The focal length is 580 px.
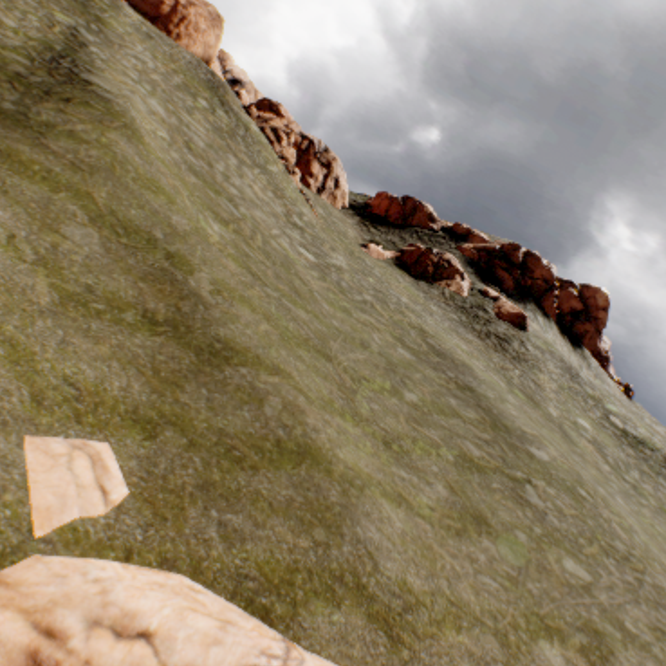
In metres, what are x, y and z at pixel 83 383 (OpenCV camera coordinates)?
(-4.25, 0.79, 11.06)

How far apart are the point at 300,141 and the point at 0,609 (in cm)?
4977

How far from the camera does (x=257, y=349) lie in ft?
52.1

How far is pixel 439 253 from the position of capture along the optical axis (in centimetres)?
4833

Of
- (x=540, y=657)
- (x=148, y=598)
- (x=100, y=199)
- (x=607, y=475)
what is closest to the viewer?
(x=148, y=598)

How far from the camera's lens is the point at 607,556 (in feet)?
60.5

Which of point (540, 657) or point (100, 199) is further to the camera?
point (100, 199)

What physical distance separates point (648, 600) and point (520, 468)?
551cm

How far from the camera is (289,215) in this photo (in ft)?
113

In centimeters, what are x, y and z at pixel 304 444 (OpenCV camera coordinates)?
(-53, 238, 1338)

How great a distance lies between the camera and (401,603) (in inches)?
435

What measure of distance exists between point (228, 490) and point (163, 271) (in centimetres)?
708

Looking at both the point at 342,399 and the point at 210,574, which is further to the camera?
the point at 342,399

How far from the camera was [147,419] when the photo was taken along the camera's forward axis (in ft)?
37.7

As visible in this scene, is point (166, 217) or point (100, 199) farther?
point (166, 217)

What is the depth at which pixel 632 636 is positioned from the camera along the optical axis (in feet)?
49.0

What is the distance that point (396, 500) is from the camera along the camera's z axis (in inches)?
563

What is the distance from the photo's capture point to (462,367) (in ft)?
97.0

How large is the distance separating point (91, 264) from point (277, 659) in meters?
9.50

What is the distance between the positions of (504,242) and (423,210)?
9.46 meters

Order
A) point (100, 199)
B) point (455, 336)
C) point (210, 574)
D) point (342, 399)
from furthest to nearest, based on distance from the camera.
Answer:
point (455, 336) → point (342, 399) → point (100, 199) → point (210, 574)

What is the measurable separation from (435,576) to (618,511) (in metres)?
14.4

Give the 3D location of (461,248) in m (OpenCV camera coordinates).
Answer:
(12.49, -8.29, 53.83)
